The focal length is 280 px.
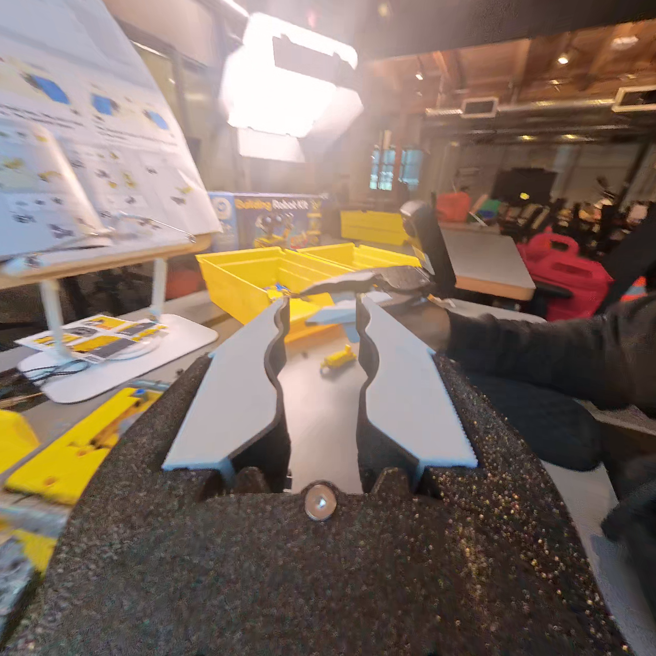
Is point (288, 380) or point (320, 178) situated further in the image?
point (320, 178)

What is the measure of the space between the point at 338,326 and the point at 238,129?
55.2 cm

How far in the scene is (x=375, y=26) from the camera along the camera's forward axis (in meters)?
3.141

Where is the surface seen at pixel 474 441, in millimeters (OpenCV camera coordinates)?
(36, 28, 68)

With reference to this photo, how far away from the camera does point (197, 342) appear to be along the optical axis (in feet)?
1.515

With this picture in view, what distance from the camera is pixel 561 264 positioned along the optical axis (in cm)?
92.1

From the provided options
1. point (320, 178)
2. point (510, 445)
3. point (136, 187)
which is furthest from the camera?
point (320, 178)

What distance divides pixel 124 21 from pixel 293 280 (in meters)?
2.714

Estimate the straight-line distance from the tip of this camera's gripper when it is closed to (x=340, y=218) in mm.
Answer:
1077

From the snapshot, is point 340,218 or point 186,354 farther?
point 340,218

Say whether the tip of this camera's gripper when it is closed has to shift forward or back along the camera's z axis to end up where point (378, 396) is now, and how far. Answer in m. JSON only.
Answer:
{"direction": "back", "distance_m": 0.073}

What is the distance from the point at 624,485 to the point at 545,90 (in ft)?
23.342

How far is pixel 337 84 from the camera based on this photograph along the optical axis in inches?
20.08

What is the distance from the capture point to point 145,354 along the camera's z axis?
1.381ft

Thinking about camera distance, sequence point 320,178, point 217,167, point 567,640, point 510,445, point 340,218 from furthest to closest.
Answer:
point 340,218
point 320,178
point 217,167
point 510,445
point 567,640

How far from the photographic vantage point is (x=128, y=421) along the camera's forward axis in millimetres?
154

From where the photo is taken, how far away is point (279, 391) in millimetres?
86

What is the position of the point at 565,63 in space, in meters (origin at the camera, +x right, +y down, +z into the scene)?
(3.853, -4.279, 4.456)

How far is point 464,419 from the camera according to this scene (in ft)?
0.239

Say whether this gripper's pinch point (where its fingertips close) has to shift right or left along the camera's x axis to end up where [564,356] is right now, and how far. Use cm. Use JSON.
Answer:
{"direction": "right", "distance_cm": 30.1}

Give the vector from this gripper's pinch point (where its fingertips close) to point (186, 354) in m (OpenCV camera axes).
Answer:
(-0.223, 0.056, 0.283)

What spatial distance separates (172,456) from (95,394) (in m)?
0.375

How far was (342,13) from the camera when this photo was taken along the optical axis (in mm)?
3109

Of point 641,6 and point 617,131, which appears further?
point 617,131

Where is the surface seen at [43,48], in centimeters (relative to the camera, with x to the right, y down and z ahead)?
(-33.6, -33.1, 32.5)

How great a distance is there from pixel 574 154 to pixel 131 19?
245.09 inches

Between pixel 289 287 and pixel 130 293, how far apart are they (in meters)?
2.122
